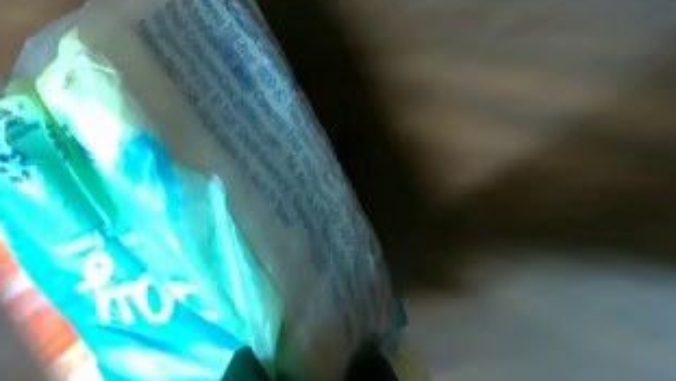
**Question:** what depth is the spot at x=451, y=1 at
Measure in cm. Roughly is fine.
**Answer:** 8 centimetres

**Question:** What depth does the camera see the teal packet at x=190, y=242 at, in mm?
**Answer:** 84 millimetres

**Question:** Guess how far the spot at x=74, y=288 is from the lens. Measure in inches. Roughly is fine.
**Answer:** 4 inches

